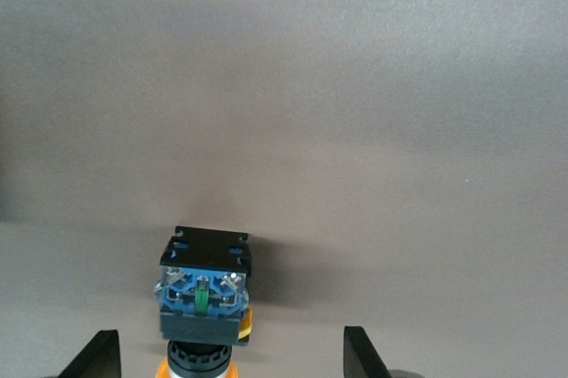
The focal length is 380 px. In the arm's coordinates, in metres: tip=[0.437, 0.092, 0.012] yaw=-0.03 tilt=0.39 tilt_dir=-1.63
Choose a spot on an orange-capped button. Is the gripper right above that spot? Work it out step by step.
Orange-capped button: at (201, 327)
Where the gripper would land: (233, 336)
Error right in the picture ≈ -0.012 m
Error up in the picture ≈ 0.012 m
Picture right, in the arm's axes = (cos(yaw), sin(yaw)) = (cos(-0.03), sin(-0.03)) = (1.000, -0.030)
Picture up, in the arm's axes = (-sin(yaw), cos(yaw)) = (0.030, 1.000)
Move = error right * picture right + error up * picture up = -0.012 * (1.000, -0.030) + 0.012 * (0.030, 1.000) = (-0.012, 0.012) m
New position = tip + move = (0.437, 0.092) + (-0.012, 0.012) = (0.425, 0.104) m
Length of the move = sqrt((-0.012)^2 + 0.012^2) = 0.017 m
Lined up (within 0.02 m)? 0.017 < 0.02, so yes
